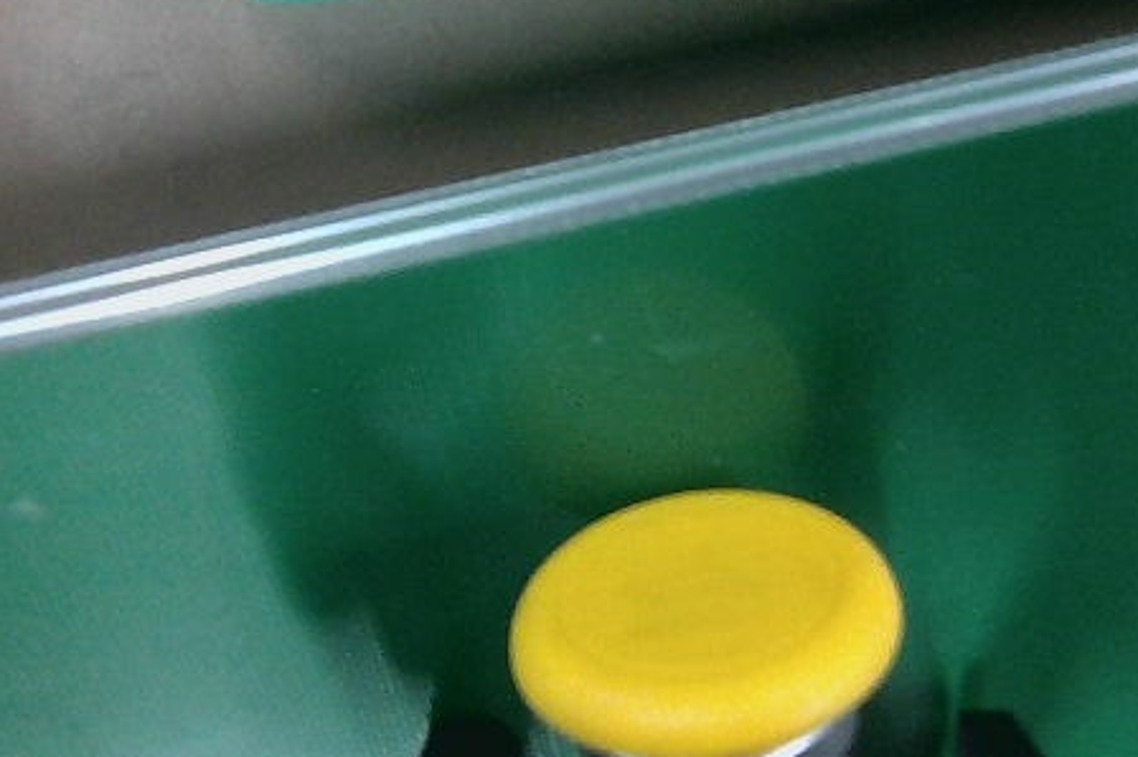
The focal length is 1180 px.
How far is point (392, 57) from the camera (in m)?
0.181
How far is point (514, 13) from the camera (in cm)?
18.0
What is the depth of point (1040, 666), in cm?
14.5
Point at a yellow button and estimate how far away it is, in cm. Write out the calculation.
Location: (709, 626)
Edge pixels: (511, 627), (900, 627)
Apparent size = 900 - 511 = 389 px
Real size ~ 4.0 cm
Distance = focal length * real size / apparent size = 1180 * 4.0 / 389 = 12.1 cm
